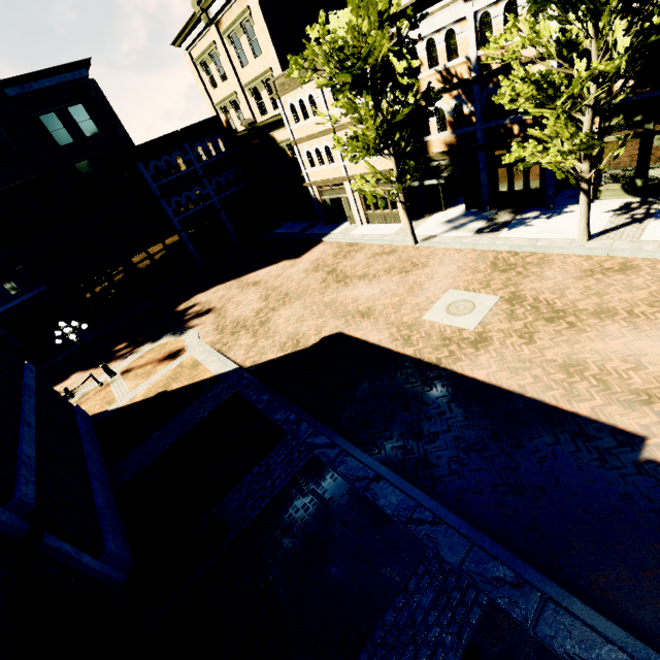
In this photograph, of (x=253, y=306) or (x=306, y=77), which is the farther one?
(x=253, y=306)

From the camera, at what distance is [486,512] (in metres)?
6.89

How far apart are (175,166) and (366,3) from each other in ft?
65.4

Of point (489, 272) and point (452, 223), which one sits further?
point (452, 223)

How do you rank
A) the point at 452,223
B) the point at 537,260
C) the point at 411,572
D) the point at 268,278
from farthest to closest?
the point at 268,278
the point at 452,223
the point at 537,260
the point at 411,572

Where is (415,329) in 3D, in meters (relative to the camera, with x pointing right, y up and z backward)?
(3.19, 0.02, -12.38)

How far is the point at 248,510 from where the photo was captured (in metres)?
8.65

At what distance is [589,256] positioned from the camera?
1225 cm

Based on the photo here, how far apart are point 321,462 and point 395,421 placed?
2383mm

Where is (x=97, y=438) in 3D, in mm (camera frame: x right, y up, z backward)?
(-9634, -4507, -13672)

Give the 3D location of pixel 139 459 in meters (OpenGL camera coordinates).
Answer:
(-6.75, -4.59, -11.71)

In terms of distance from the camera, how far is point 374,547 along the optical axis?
6988 mm

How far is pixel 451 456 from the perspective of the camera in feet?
26.5

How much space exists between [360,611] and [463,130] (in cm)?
1917

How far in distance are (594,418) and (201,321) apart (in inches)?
734

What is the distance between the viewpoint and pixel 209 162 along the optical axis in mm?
28031

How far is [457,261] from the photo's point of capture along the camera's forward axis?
1518cm

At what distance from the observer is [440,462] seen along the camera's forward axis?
26.4 ft

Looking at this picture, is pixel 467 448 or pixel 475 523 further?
pixel 467 448

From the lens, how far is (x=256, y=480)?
9320mm

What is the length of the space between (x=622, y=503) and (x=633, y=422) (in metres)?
2.01

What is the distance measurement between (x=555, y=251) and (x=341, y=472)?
11920 mm

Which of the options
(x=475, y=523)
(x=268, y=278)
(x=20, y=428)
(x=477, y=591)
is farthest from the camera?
(x=268, y=278)
